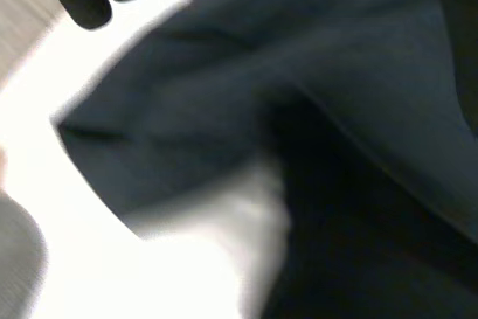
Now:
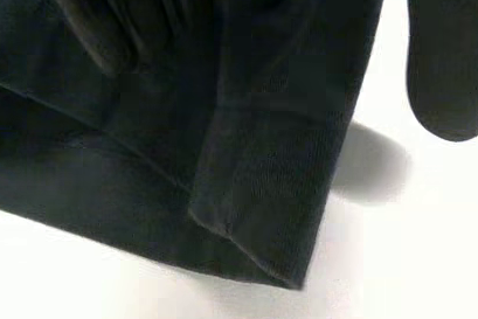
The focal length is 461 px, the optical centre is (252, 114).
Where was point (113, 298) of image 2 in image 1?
out of view
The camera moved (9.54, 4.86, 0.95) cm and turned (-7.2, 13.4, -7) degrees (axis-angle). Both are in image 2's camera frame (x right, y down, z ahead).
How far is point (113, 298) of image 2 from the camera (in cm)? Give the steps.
Match in image 1: out of view, so can't triangulate
Depth ≈ 18.4 cm
